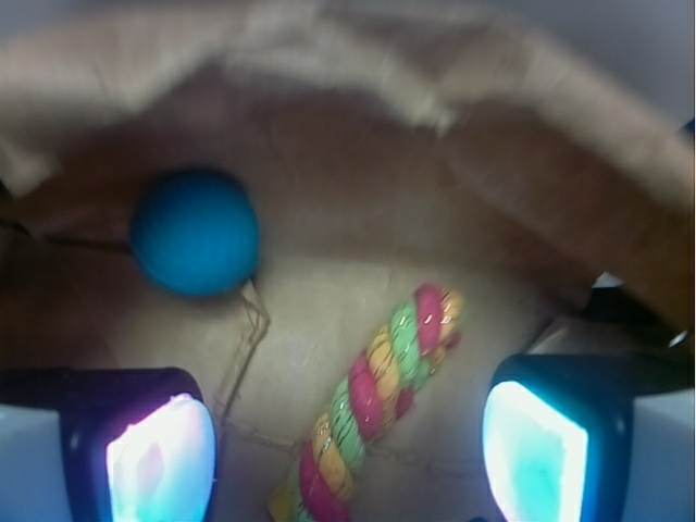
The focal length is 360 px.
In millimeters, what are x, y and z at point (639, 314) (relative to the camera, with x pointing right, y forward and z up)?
(125, 135, -20)

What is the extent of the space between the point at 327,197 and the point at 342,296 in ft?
0.131

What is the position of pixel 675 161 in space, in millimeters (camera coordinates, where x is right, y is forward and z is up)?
(71, 66, 21)

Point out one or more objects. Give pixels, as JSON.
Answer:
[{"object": "rope toy", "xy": [374, 408]}]

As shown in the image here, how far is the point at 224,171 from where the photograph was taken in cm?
11.5

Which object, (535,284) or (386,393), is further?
(535,284)

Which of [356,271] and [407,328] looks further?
[356,271]

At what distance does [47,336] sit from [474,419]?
165mm

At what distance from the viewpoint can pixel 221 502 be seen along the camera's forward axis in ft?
0.386

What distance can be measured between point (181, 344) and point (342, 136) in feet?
0.307

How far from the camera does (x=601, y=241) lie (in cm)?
9.4

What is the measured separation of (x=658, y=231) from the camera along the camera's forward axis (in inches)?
3.12

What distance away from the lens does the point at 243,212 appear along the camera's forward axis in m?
0.117

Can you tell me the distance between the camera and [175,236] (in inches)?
4.20

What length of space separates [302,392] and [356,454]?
0.037m

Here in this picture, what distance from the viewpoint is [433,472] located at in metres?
0.127

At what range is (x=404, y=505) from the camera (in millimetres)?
123
